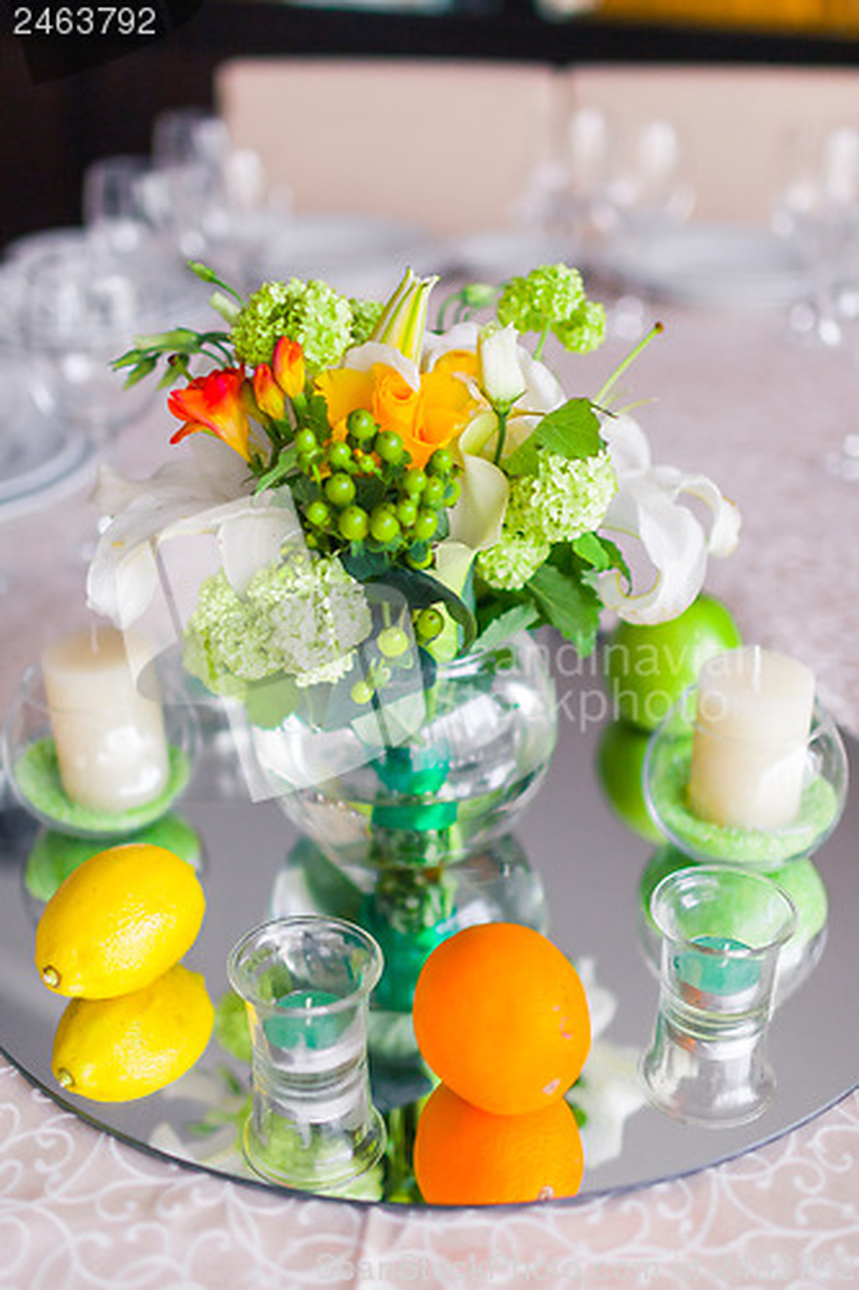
Input: Please estimate how far the orange fruit at column 501, row 1017 lies from the wine glass at column 635, row 202.
A. 37.4 inches B. 68.1 inches
Output: A. 37.4 inches
Input: Depth-wise, which is further back, the wine glass at column 635, row 202 or the white pillar candle at column 104, row 723?
A. the white pillar candle B. the wine glass
Output: B. the wine glass
Input: Nearer to camera: the clear glass vase, or point column 509, row 130?
A. the clear glass vase B. point column 509, row 130
Output: A. the clear glass vase
Input: The yellow lemon at column 119, row 922 and the white pillar candle at column 104, row 723: distance?
A. 9.5 inches B. 5.6 inches
Output: B. 5.6 inches
Input: What's the range from the camera to point column 362, row 705?
A. 33.7 inches B. 18.0 inches
Output: A. 33.7 inches
